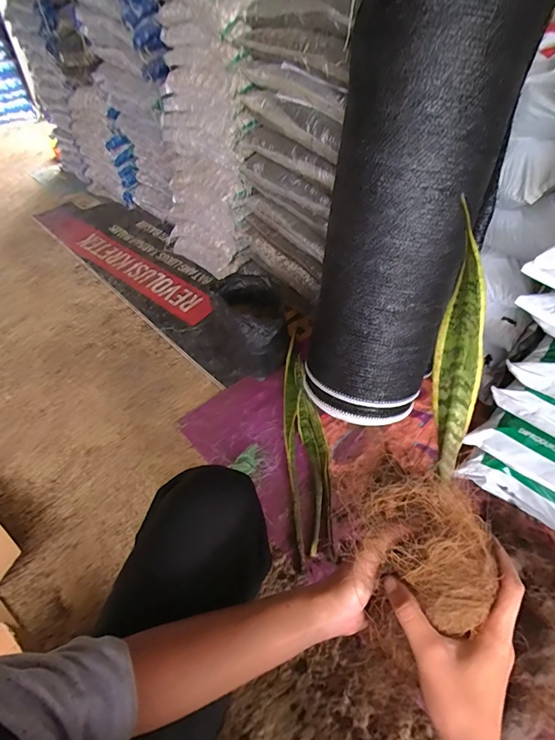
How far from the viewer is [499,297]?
0.82 meters

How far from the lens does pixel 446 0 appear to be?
504 millimetres

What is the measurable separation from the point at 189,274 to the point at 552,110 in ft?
3.24

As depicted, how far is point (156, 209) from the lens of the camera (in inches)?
59.70

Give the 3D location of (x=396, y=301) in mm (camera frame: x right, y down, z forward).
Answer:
(210, -121, 697)

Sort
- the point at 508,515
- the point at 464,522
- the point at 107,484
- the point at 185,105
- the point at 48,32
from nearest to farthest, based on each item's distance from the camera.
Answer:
the point at 464,522 → the point at 508,515 → the point at 107,484 → the point at 185,105 → the point at 48,32

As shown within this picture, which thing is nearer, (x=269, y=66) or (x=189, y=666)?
(x=189, y=666)

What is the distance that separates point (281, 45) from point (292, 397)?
72.6 cm

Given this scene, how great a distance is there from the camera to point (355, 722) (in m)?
0.58

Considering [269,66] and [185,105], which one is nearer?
[269,66]

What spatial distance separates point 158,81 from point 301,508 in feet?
3.68

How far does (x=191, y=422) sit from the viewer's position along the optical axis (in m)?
0.92

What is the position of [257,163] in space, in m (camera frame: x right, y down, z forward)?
(-0.048, -0.501, 0.959)

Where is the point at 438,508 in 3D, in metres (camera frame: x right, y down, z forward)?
(0.128, 0.110, 0.314)

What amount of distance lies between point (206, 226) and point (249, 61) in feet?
1.43

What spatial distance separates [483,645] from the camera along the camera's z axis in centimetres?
28.5

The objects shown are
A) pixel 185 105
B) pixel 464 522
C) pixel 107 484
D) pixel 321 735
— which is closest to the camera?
pixel 464 522

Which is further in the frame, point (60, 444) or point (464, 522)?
point (60, 444)

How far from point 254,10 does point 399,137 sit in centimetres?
49.7

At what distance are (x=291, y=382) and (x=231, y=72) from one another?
0.71 m

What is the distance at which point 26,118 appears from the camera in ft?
6.46

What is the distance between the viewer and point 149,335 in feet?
3.68

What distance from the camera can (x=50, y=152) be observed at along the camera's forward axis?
1.81m
